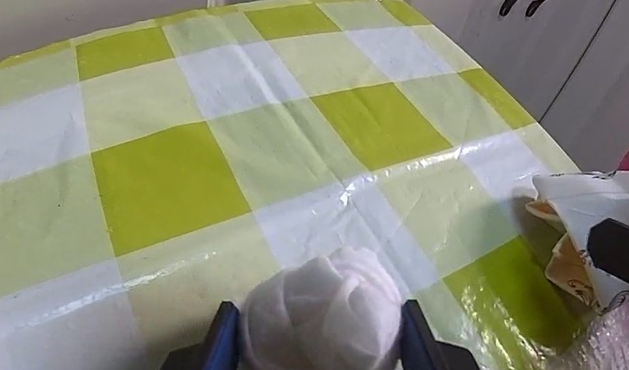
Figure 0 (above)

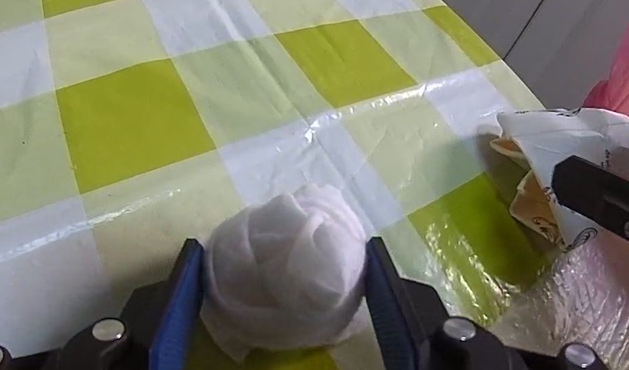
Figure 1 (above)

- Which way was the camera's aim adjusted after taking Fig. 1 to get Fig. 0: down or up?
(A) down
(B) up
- B
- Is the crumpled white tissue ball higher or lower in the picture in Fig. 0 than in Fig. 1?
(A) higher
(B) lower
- B
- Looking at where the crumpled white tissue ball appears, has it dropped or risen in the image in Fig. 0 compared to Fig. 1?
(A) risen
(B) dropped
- B
